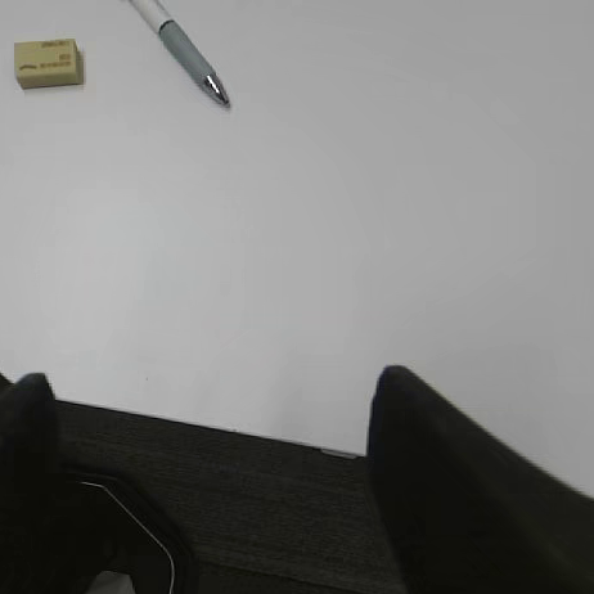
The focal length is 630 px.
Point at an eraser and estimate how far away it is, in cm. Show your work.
Location: (44, 63)
Edges: (15, 66), (82, 60)
Apparent size = √((82 - 15)² + (66 - 60)²) = 67 px
Physical size ≈ 3.4 cm
Depth = focal length × physical size / apparent size = 630 × 3.4 / 67 = 32.0 cm
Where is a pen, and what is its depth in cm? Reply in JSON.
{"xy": [178, 44], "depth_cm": 33.3}
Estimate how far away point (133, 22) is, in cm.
34.6
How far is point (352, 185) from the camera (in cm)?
32.2
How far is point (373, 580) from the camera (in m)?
0.928
